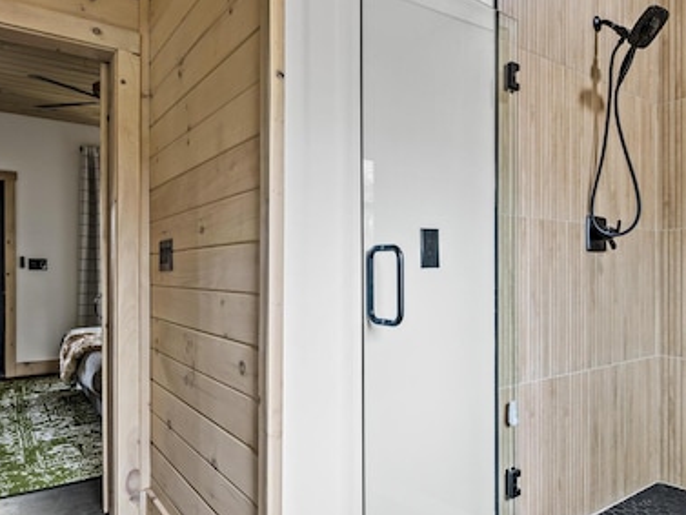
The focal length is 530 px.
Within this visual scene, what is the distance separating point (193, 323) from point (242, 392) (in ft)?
1.51

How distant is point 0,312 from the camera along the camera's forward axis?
531cm

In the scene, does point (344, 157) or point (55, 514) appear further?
point (55, 514)

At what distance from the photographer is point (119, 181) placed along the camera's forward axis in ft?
7.38

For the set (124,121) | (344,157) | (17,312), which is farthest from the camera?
(17,312)

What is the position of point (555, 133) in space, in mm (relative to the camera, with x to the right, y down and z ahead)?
(819, -475, 2062)

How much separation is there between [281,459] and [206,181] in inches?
35.7

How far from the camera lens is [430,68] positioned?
65.5 inches

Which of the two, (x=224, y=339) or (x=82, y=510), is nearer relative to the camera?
(x=224, y=339)

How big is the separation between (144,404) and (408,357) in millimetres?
1324

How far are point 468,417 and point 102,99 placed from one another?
82.2 inches

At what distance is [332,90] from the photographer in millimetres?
1453

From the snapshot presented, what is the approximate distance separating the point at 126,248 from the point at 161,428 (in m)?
0.78

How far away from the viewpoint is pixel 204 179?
1.74 m

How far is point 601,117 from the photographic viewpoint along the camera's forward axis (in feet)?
7.40

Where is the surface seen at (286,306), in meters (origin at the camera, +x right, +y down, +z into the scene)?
(-0.15, 0.13, 1.35)

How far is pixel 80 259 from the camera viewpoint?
566 centimetres

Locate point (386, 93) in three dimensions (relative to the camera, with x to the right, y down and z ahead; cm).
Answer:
(13, -48, 155)

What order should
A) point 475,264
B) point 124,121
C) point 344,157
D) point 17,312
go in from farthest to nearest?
point 17,312
point 124,121
point 475,264
point 344,157

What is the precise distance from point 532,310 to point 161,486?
1647mm

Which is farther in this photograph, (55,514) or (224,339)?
(55,514)

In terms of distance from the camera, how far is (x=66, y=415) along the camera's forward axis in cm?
379

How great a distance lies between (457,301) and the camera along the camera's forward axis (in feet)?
5.70
